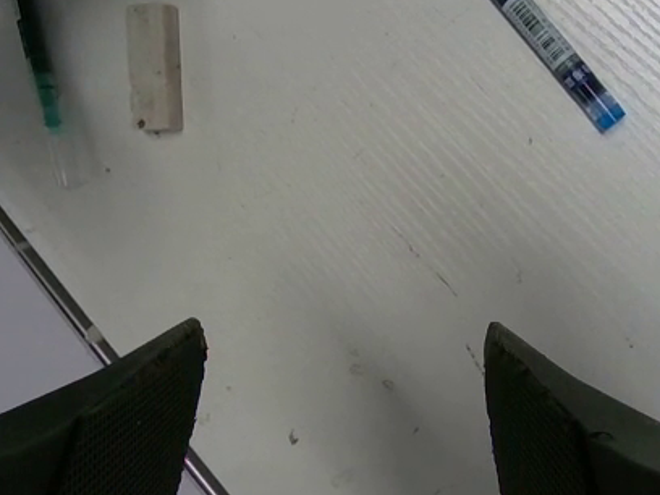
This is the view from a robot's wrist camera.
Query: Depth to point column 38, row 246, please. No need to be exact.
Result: about 34 cm
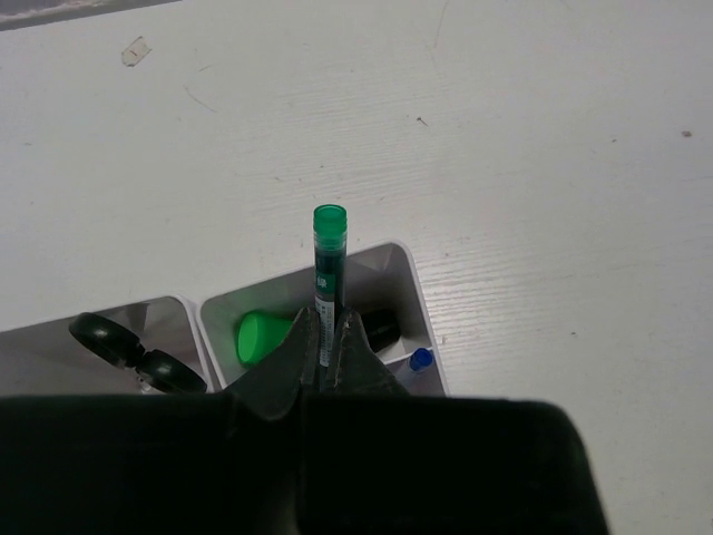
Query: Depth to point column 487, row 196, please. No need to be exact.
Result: about 33 cm
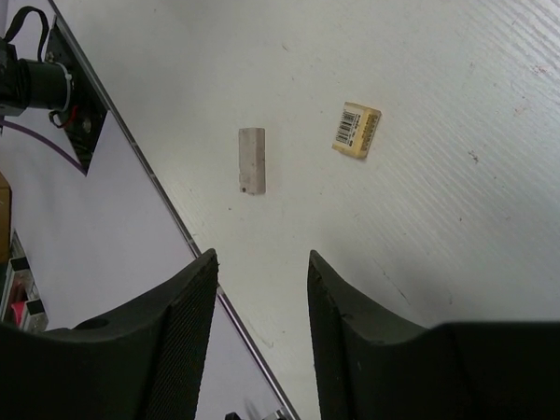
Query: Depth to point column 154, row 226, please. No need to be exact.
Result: about 43 cm
